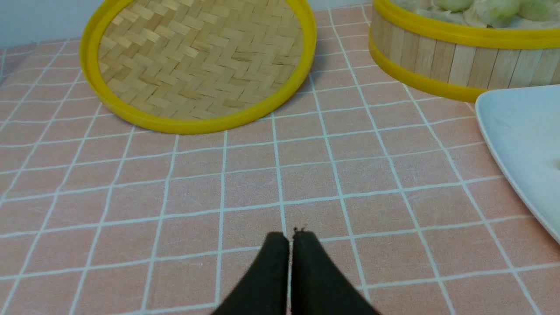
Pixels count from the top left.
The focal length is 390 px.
What is the depth value of the spot at pixel (208, 38)? Roughly is fine.
Answer: Approx. 48 cm
what is distance of the spot at pixel (238, 194) to the camera
Roughly is fine.
Answer: Approx. 32 cm
So how far away from us is the spot at pixel (177, 56) in this picture? Roughly is fine.
Answer: Approx. 47 cm
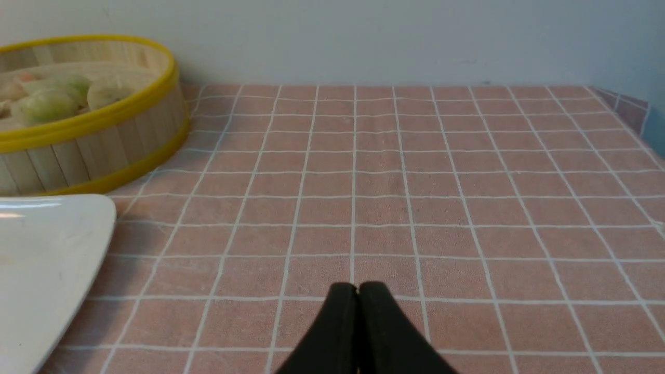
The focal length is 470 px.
What is the depth value of the spot at pixel (636, 328)? Roughly is fine.
Answer: Approx. 30 cm
what is distance of the spot at pixel (273, 333) to the camera
Roughly is fine.
Answer: Approx. 30 cm
So how far away from us is the spot at pixel (337, 251) in this picture? Roughly is fine.
Answer: Approx. 36 cm
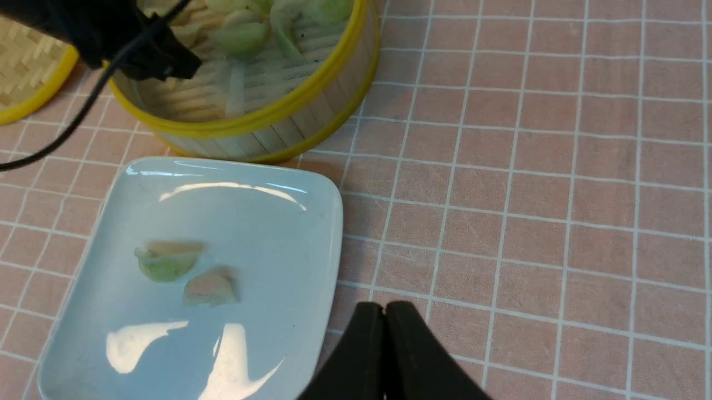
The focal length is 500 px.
What is the depth value of the spot at pixel (75, 208)? Roughly is fine.
Answer: Approx. 51 cm
what is distance of the spot at pixel (29, 315) to the camera
Roughly is fine.
Answer: Approx. 47 cm
So how far away from us is the spot at pixel (598, 223) in this picture? Roughly is fine.
Answer: Approx. 39 cm
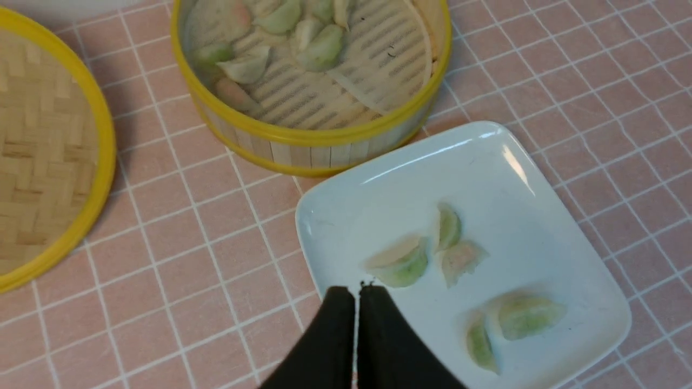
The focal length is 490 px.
What is the depth value of the spot at pixel (479, 332)? Roughly is fine.
Answer: Approx. 41 cm
what is distance of the spot at pixel (615, 233) to the camera
Roughly is fine.
Answer: Approx. 47 cm
So how far away from us is the spot at pixel (115, 244) in this picture? Roughly is fine.
Answer: Approx. 43 cm
